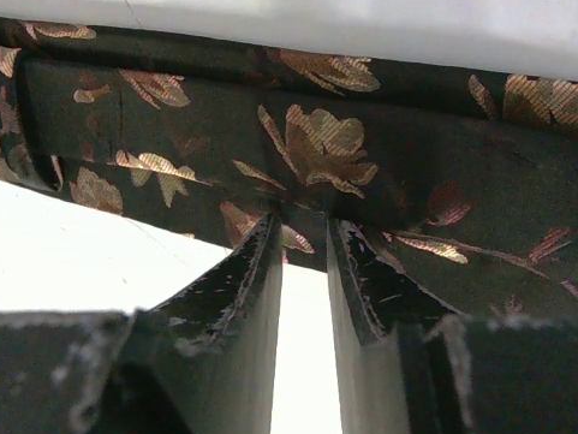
<question>distance gripper fingertips→the fabric seen at (522, 184)?</question>
<answer>approximately 62 mm</answer>
